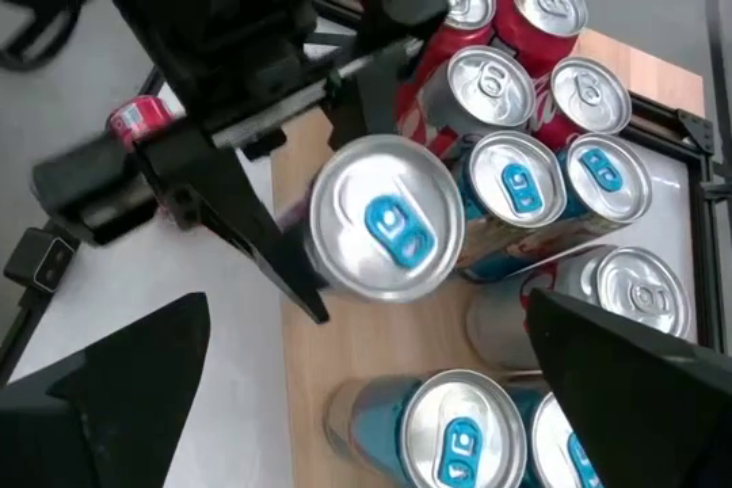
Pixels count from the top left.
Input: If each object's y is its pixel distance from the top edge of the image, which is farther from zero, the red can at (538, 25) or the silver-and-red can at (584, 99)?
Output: the silver-and-red can
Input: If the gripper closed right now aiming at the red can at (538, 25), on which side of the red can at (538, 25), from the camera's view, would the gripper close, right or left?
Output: left
